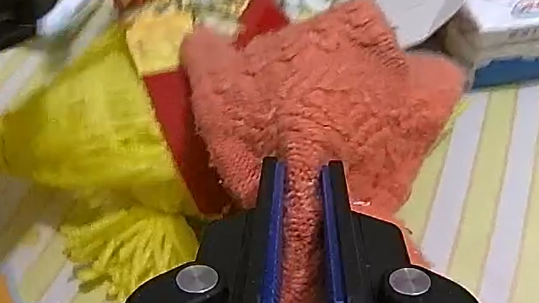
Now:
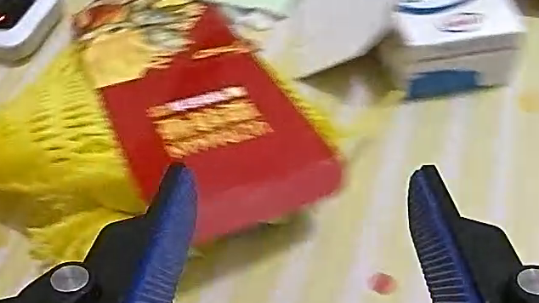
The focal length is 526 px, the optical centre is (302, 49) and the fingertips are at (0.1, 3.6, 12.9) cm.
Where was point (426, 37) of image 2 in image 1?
[497, 20]
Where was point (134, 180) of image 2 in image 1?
[180, 176]
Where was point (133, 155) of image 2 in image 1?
[178, 149]
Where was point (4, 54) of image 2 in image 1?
[42, 40]
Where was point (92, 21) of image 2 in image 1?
out of view
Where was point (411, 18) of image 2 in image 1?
[481, 0]
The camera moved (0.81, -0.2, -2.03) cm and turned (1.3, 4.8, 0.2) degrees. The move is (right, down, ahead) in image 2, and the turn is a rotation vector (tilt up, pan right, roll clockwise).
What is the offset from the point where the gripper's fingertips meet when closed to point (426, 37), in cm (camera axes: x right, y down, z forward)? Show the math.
Same point in image 1: (497, 20)
Lens distortion: too large to triangulate
Depth ≈ 24.7 cm
Right of the camera = (x - centre x) · depth / focal length = (426 - 302) · 24.7 / 526 = 5.8 cm
Down from the camera = (y - centre y) · depth / focal length = (37 - 49) · 24.7 / 526 = -0.6 cm
From the fingertips = (right, down, depth) - fingertips = (5.8, -0.6, 24.7) - (0.1, 3.6, 12.9) = (5.7, -4.2, 11.8) cm
Between the fingers? no
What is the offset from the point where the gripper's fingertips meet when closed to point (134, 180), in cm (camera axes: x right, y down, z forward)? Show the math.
Same point in image 1: (180, 176)
Lens distortion: too large to triangulate
Depth ≈ 18.2 cm
Right of the camera ≈ -6.2 cm
Down from the camera ≈ 4.8 cm
From the fingertips = (right, down, depth) - fingertips = (-6.2, 4.8, 18.2) - (0.1, 3.6, 12.9) = (-6.3, 1.2, 5.3) cm
Between the fingers? no
